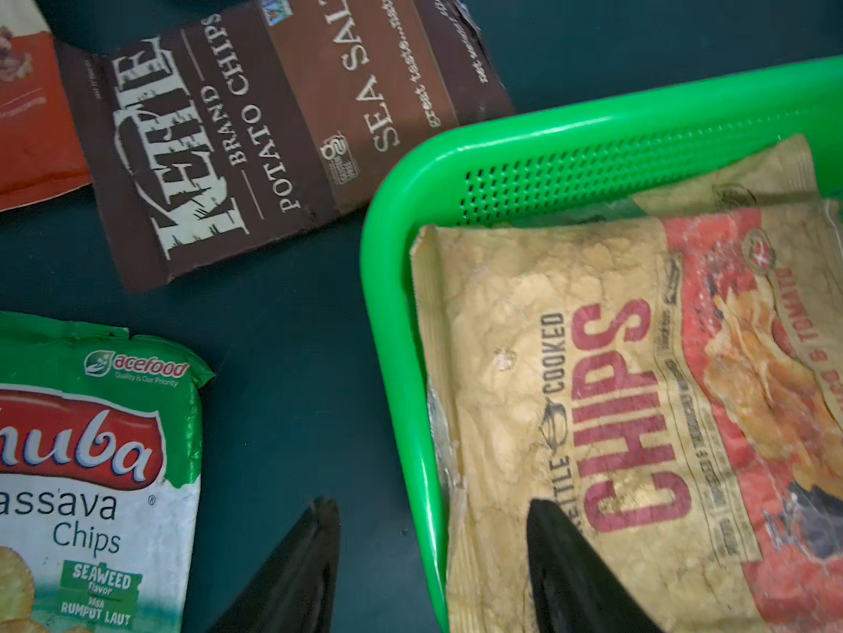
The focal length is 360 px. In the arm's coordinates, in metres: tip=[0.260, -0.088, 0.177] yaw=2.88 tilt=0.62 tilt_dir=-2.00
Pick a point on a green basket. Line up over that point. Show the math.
Green basket: pixel (546, 161)
Spot straight below the gripper: (415, 456)
Gap right in the image ~ 0.076 m
Gap up in the image ~ 0.148 m
Image right, in the arm's axes = (cos(yaw), sin(yaw)) = (cos(2.88), sin(2.88)) = (-0.966, 0.259)
Image up, in the arm's axes = (-sin(yaw), cos(yaw)) = (-0.259, -0.966)
Move = gap right * image right + gap up * image up = 0.076 * (-0.966, 0.259) + 0.148 * (-0.259, -0.966) = (-0.112, -0.123) m
Target = tip + move = (0.260, -0.088) + (-0.112, -0.123) = (0.148, -0.211) m
Length of the move = sqrt((-0.112)**2 + (-0.123)**2) = 0.166 m
Already lined up (within 0.02 m)? 0.166 >= 0.02, so no
